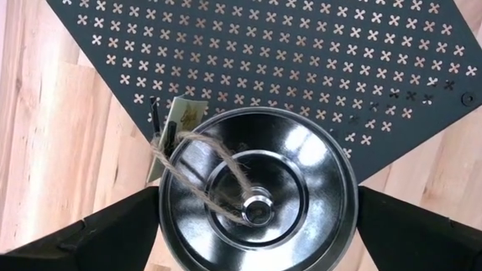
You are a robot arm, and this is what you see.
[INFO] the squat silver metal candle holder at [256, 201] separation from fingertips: 1.6 centimeters
